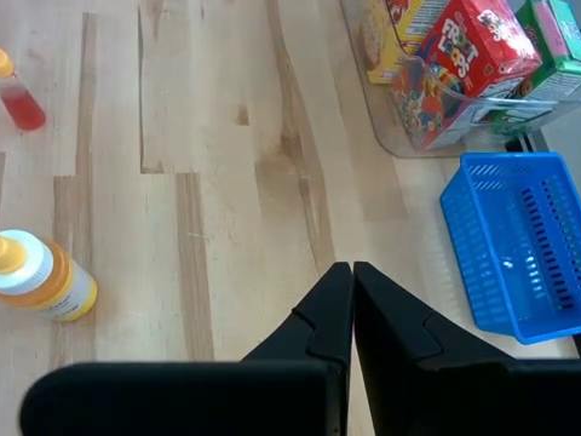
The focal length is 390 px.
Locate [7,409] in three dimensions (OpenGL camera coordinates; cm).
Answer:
(-16.4, -11.2, -24.3)

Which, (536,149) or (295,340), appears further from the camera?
(536,149)

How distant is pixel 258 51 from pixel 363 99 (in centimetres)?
11.1

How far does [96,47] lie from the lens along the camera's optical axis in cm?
34.1

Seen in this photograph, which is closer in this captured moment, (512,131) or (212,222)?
(212,222)

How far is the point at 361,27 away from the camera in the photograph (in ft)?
1.34

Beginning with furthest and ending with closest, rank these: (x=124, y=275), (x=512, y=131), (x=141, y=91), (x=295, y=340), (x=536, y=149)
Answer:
(x=536, y=149) > (x=512, y=131) > (x=141, y=91) > (x=124, y=275) > (x=295, y=340)

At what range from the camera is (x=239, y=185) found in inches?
12.79

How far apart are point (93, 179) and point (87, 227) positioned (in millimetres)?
37

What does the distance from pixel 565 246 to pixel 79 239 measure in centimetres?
39.5

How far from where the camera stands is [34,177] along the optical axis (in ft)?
0.96

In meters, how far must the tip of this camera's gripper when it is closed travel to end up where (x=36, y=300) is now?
0.17

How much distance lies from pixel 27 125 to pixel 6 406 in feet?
0.62

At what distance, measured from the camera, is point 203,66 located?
1.176 ft

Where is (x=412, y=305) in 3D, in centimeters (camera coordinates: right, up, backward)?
(2.4, -1.7, -7.7)

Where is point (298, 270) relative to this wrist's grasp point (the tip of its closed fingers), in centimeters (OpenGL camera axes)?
(-1.3, -2.3, -20.2)

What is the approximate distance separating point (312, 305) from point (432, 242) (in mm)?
294

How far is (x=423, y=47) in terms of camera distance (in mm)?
332

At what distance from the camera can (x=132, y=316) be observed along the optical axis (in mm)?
274

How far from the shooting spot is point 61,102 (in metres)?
0.32

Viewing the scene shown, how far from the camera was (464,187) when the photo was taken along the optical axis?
1.034ft

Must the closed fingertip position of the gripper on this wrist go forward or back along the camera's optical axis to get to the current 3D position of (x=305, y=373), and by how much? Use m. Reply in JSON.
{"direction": "back", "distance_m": 0.073}

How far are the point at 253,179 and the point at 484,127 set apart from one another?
216mm

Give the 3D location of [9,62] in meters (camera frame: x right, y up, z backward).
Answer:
(-0.171, 0.095, -0.253)

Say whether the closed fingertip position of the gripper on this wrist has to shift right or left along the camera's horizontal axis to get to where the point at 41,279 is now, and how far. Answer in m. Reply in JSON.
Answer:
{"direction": "left", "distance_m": 0.135}

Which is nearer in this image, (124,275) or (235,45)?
(124,275)

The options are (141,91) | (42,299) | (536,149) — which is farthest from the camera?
(536,149)
